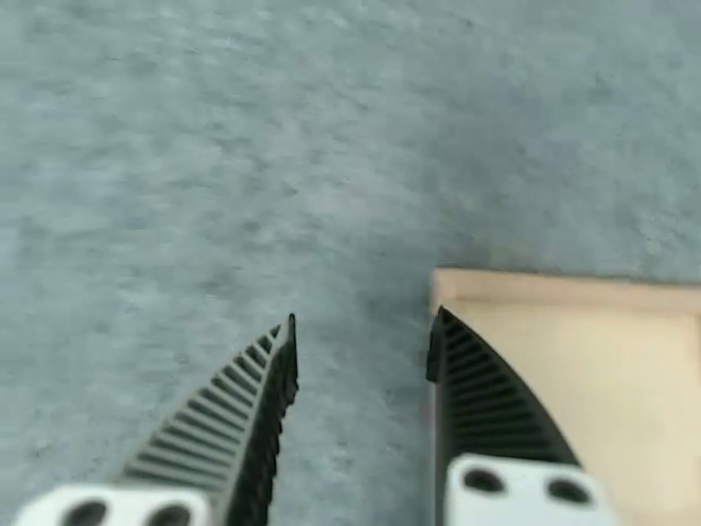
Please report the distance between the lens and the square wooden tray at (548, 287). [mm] 193 millimeters
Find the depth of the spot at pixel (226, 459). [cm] 8.4 centimeters
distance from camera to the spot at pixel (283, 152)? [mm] 199 millimeters
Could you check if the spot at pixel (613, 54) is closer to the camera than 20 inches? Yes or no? yes
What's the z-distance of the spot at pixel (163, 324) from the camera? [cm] 18.4 centimeters
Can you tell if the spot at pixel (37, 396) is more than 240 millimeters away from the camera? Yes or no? no
